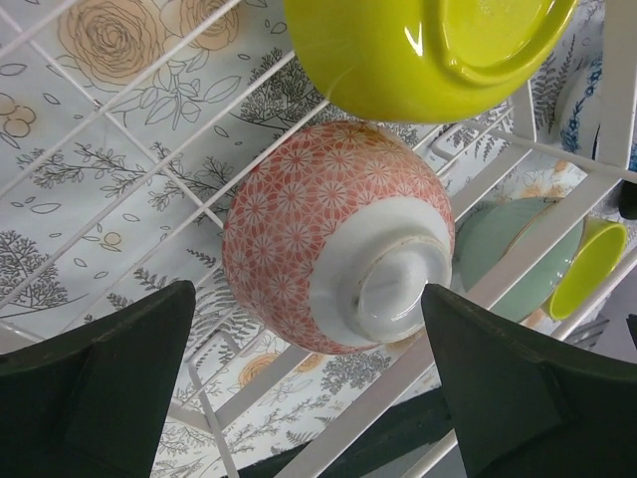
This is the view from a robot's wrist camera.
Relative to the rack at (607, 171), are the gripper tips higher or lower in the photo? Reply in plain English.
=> The gripper tips are lower in the photo.
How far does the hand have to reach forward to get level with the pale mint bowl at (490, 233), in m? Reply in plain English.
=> Ignoring sideways offset, the pale mint bowl at (490, 233) is ahead of the fingertips along the gripper's pointing direction by 0.115 m.
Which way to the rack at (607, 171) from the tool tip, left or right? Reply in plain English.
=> To reach the rack at (607, 171), the hand has to go right.
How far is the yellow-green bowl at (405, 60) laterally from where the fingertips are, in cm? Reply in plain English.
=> The arm's lateral step to align the jaws with the yellow-green bowl at (405, 60) is 3.2 cm to the right.
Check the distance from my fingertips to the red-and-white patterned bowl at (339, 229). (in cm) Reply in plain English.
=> The red-and-white patterned bowl at (339, 229) lies roughly 2.6 cm from the fingertips.
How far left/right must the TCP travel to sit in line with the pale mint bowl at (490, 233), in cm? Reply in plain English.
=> Lining my fingers up with the pale mint bowl at (490, 233) takes a sideways move of 13.8 cm to the right.
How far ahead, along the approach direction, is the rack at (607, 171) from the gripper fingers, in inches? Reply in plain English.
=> To be level with the rack at (607, 171), the gripper must still advance 2.9 in.
